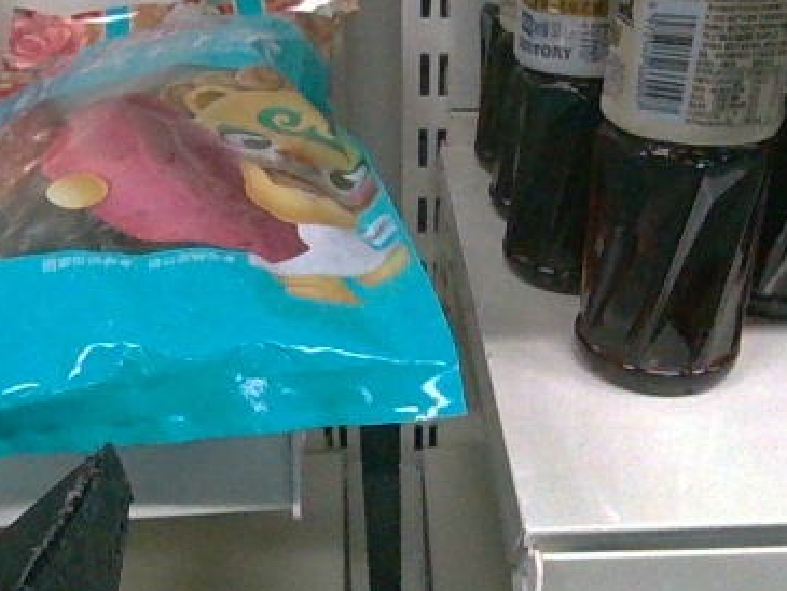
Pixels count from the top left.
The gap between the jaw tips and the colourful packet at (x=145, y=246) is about 16 centimeters.
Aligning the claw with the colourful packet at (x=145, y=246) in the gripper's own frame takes 8 centimeters to the left and 4 centimeters down.
